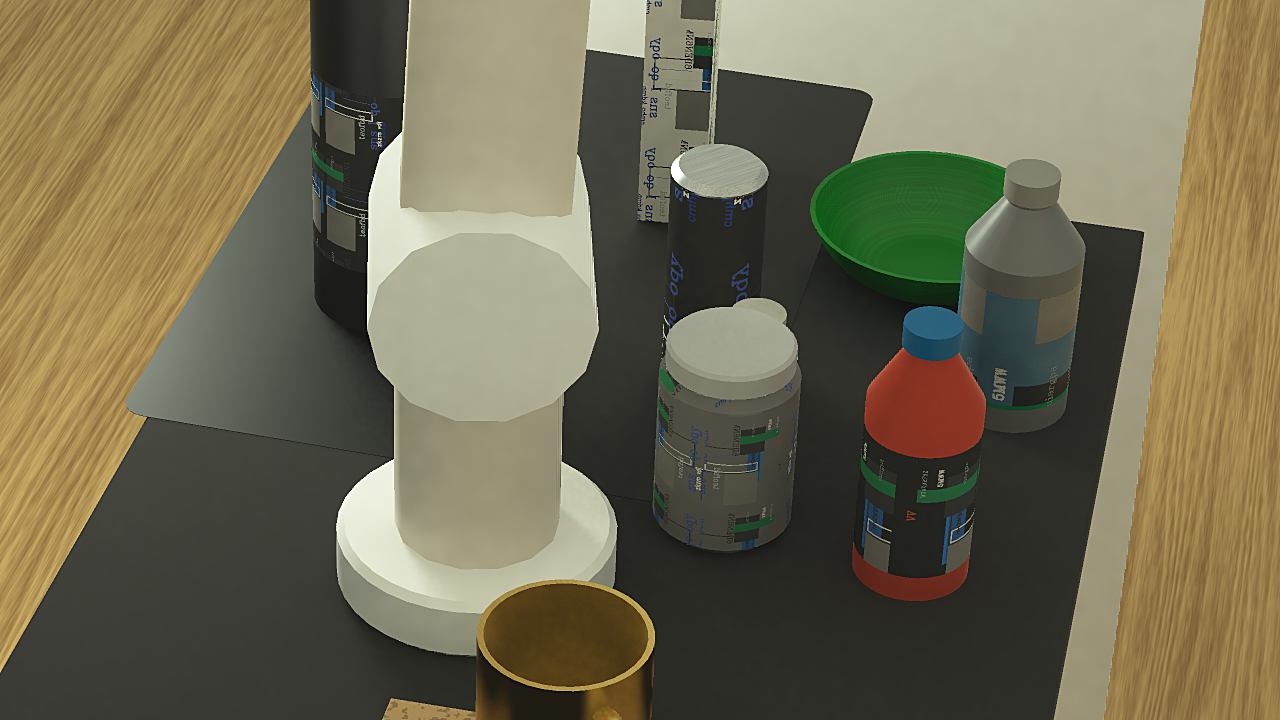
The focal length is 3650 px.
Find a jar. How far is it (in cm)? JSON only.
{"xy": [726, 430], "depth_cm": 186.2}
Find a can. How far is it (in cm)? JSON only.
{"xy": [714, 231], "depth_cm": 197.2}
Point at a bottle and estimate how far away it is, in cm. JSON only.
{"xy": [1022, 300], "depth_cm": 196.5}
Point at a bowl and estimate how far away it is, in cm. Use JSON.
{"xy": [905, 220], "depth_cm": 217.8}
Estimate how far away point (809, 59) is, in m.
2.563
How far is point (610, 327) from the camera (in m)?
2.085
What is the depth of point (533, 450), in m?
1.809
